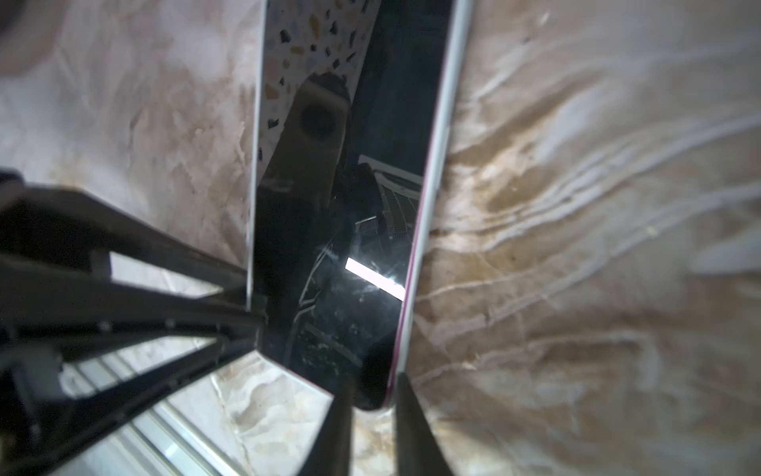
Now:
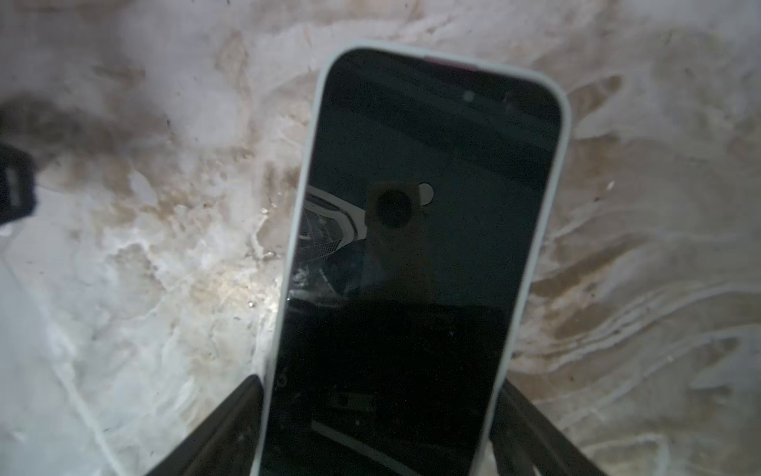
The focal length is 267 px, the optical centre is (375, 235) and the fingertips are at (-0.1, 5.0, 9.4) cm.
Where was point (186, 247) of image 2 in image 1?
[203, 160]
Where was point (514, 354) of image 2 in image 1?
[443, 231]
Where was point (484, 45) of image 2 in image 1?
out of view
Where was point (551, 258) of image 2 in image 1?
[476, 121]
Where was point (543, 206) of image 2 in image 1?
[445, 66]
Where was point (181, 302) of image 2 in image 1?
[204, 201]
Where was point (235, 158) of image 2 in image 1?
[222, 86]
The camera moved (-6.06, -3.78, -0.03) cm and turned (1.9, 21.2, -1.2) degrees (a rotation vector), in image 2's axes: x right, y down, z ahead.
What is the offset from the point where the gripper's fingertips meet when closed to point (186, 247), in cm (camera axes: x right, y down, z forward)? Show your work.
Same point in image 1: (203, 160)
Lens distortion: small
Without the rotation = (203, 160) rotated by (-1.9, -21.2, 1.2) degrees = (14, 134)
Parallax in x = 14 - 186 = -172 px
Pixels from centre = 14 - 375 = -361 px
Depth = (focal length * move right - pixels from centre * move ahead) / parallax = (267 * (-6.06) - (-361) * (-0.03)) / (-172) = (-1618.02 - 10.83) / (-172) = -1628.85 / (-172) = 9.5 cm
Right of the camera = (x - centre x) * depth / focal length = (186 - 375) * 9.5 / 267 = -6.7 cm
Down from the camera = (y - centre y) * depth / focal length = (247 - 235) * 9.5 / 267 = 0.4 cm
From the fingertips = (right, down, depth) - fingertips = (-6.7, 0.4, 9.5) - (-0.1, 5.0, 9.4) = (-6.6, -4.6, 0.1) cm
Is that point where the fingertips would close? no
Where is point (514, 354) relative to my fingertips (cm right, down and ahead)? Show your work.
Same point in image 1: (443, 231)
Lens distortion: small
Without the rotation = (443, 231) rotated by (-1.9, -21.2, 1.2) degrees = (343, 240)
Parallax in x = 343 - 514 = -171 px
Pixels from centre = 343 - 375 = -32 px
Depth = (focal length * move right - pixels from centre * move ahead) / parallax = (267 * (-6.06) - (-32) * (-0.03)) / (-171) = (-1618.02 - 0.96) / (-171) = -1618.98 / (-171) = 9.5 cm
Right of the camera: about 4.9 cm
Down from the camera: about 3.9 cm
From the fingertips = (right, down, depth) - fingertips = (4.9, 3.9, 9.5) - (-0.1, 5.0, 9.4) = (5.0, -1.1, 0.1) cm
Is that point where the fingertips would close? no
